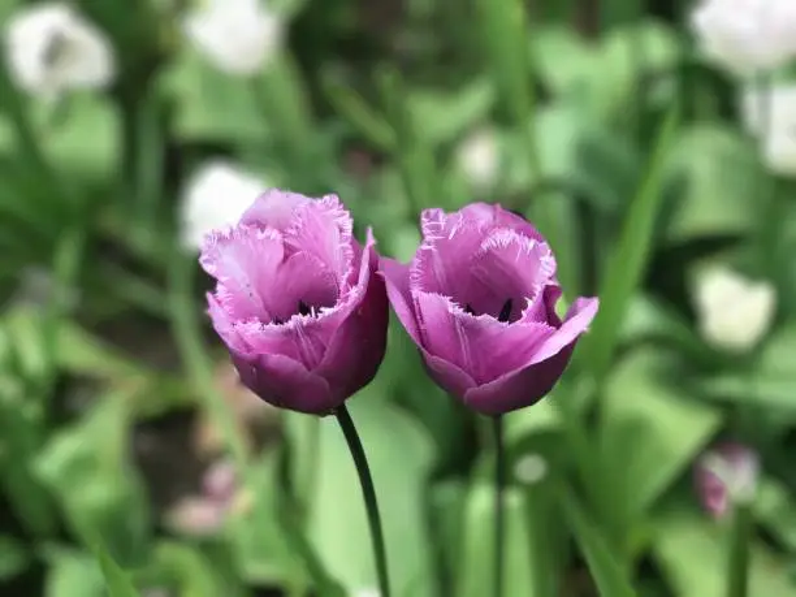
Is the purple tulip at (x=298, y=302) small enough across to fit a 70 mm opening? Yes
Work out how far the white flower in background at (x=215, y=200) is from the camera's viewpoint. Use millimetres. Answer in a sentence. The depth is 911 mm.
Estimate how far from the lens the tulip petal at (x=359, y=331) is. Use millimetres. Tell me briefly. Approximately 467 mm.
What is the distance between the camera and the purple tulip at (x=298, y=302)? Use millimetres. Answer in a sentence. Its depth is about 486 mm.
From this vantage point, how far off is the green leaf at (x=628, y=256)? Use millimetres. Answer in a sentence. It's roughly 638 mm from the lens.
